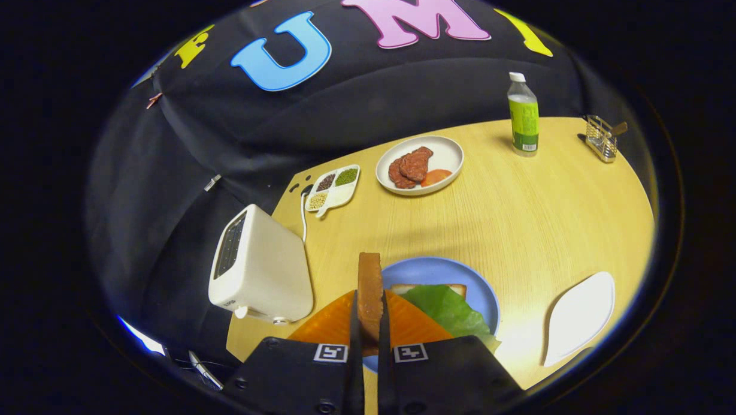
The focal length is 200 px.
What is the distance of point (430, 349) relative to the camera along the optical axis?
58 mm

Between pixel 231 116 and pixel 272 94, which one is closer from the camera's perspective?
pixel 272 94

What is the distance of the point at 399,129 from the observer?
576 mm

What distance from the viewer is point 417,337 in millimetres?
75

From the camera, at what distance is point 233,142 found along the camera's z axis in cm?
68.9

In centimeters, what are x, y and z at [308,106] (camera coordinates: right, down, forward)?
(-19.4, -37.8, 54.0)

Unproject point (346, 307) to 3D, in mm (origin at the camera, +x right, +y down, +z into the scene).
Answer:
(-15, 74, 113)

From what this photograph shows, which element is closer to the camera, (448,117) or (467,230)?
(467,230)

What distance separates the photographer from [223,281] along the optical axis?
0.20 metres

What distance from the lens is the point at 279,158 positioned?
75.4 centimetres

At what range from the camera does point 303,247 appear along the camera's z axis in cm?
40.2

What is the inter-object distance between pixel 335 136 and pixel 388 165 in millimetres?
280

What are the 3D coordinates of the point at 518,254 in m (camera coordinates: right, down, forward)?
(0.210, 0.072, 0.207)

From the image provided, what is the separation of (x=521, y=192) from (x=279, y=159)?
0.84m

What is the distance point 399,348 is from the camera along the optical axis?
6.2 cm

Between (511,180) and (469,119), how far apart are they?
1.064 feet

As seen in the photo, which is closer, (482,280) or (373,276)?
(373,276)

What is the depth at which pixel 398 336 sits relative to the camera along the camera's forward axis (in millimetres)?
78

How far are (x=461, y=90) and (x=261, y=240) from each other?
0.64m

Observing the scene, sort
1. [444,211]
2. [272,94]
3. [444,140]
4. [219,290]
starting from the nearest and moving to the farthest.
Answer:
[219,290], [444,211], [444,140], [272,94]

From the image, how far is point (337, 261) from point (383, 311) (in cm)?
26.1

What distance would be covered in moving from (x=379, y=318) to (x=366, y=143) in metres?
0.63

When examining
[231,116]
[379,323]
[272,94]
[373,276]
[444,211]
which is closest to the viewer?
[379,323]
